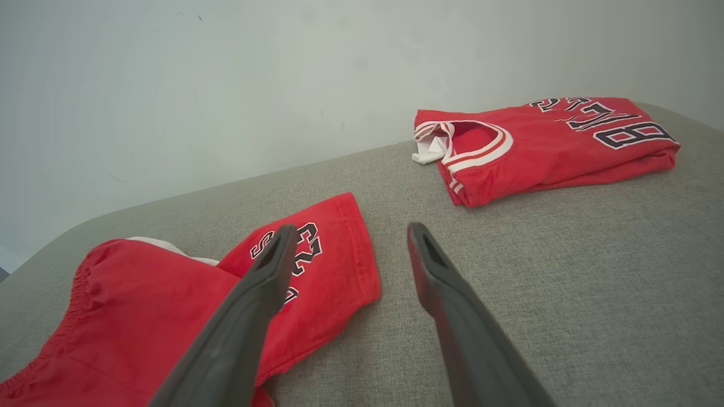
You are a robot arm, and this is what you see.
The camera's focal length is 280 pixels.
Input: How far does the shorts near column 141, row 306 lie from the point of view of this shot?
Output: 20 cm.
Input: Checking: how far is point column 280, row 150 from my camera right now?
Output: It's 57 cm away.
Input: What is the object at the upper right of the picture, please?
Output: A folded red jersey with lettering
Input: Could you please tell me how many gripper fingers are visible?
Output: Two
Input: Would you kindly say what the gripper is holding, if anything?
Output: Nothing
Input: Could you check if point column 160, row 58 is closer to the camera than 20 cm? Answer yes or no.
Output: no
